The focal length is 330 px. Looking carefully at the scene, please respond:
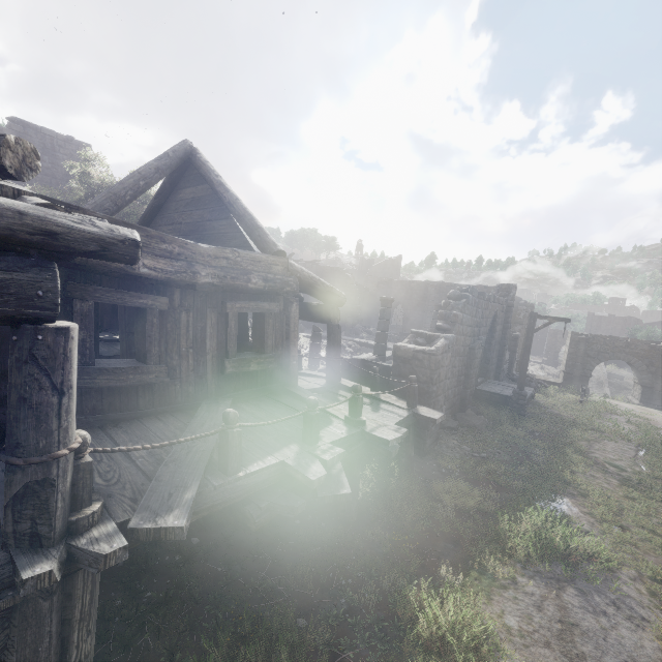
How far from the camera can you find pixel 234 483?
160 inches

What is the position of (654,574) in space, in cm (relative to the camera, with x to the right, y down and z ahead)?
(573, 432, 586)

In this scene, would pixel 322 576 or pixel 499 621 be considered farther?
pixel 322 576

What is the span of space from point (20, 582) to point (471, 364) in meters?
14.3

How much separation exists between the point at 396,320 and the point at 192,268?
231 ft

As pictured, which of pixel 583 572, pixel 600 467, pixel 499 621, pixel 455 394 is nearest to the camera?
pixel 499 621

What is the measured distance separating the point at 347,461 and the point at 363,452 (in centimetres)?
55

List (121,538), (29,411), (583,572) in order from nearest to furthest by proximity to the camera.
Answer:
1. (29,411)
2. (121,538)
3. (583,572)

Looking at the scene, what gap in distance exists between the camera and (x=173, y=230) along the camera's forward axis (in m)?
10.3

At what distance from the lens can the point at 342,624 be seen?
4.51 m

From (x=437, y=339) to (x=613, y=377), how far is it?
60.2 m

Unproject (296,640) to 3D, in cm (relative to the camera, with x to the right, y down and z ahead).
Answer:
(-42, 373, 399)

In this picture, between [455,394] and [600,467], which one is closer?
[600,467]

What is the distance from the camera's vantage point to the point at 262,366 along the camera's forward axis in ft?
23.3

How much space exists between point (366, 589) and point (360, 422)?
8.40 ft

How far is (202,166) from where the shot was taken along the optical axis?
906cm

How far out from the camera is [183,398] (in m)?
5.89

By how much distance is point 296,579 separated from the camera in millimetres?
5129

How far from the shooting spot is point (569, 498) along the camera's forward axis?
8094 mm

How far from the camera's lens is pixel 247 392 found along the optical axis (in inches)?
274

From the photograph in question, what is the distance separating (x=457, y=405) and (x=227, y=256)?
38.3 ft

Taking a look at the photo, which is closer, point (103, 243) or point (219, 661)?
point (103, 243)

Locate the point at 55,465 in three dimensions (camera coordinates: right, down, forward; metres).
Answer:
(-2.22, 1.08, 2.66)
